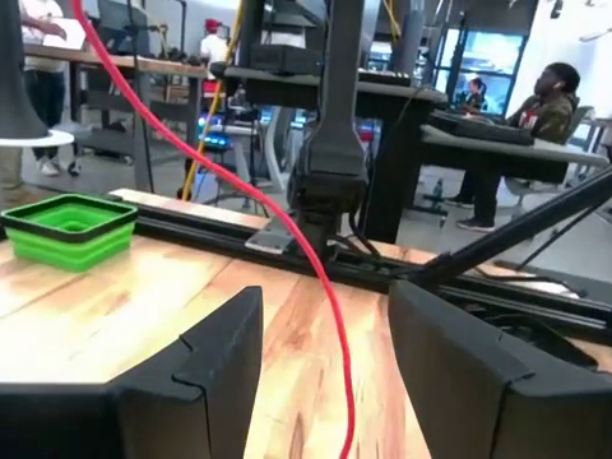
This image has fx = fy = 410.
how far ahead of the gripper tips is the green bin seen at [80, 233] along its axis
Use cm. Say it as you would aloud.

thirty-one centimetres

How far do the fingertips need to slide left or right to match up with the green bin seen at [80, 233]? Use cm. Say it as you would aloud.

left: twenty-three centimetres

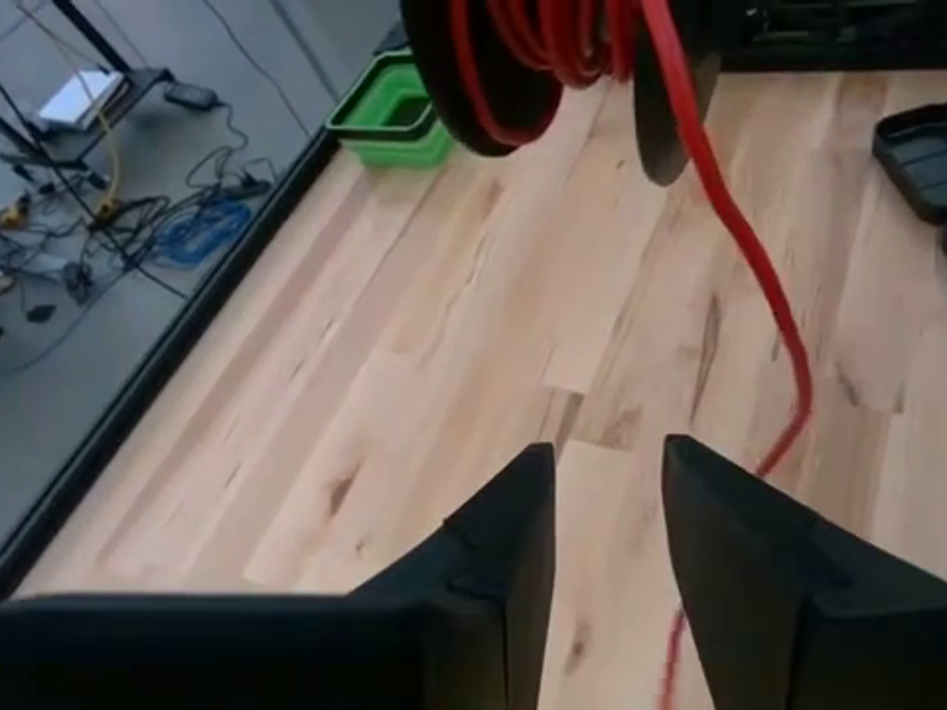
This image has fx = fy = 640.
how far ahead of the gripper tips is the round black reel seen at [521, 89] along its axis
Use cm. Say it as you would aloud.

two centimetres

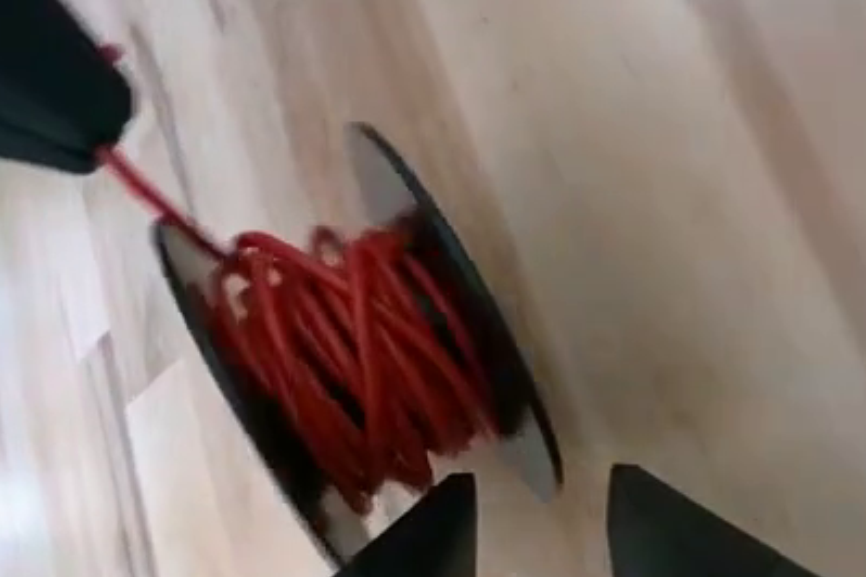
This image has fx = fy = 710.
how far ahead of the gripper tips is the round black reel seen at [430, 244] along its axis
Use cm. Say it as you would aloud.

two centimetres

